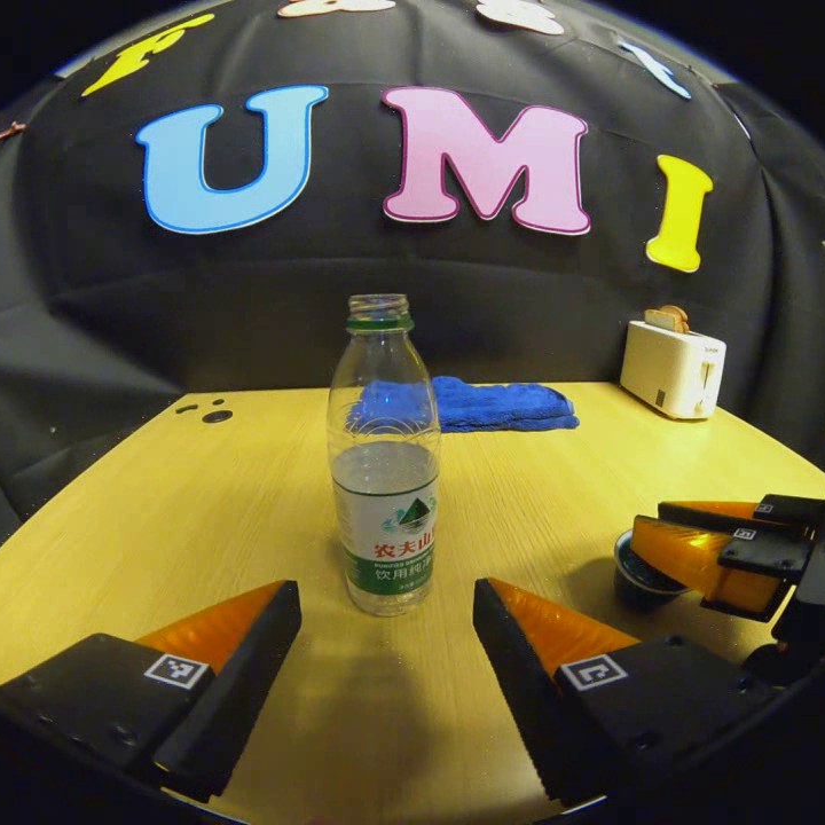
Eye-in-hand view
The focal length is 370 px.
(1) What does the bottle at (382,393) measure across, in millimetres?
Solution: about 54 mm
